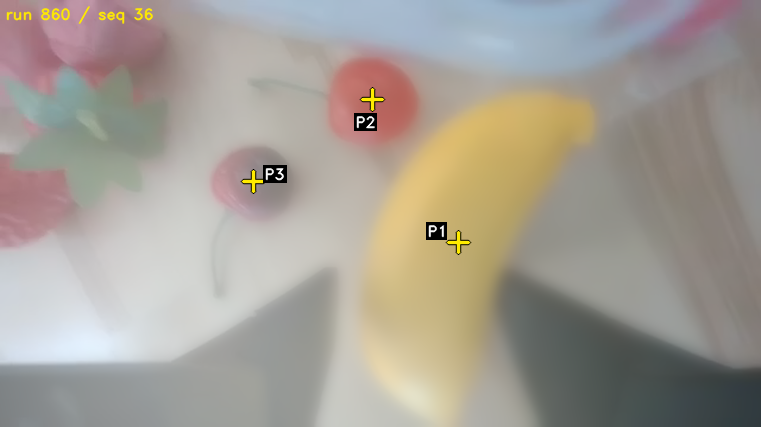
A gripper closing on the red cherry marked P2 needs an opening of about 1.0 in.
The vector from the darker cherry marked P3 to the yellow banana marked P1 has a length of 2.4 in.
